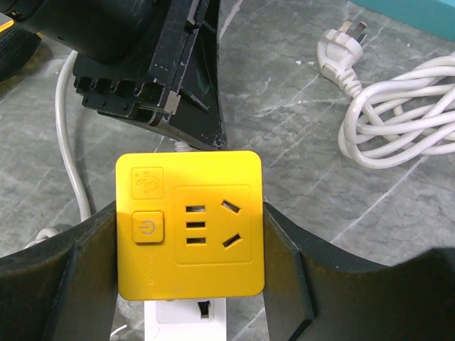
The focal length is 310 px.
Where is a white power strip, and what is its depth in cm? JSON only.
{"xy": [181, 320], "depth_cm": 20.5}
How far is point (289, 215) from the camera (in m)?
0.234
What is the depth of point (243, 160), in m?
0.123
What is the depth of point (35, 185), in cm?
23.7
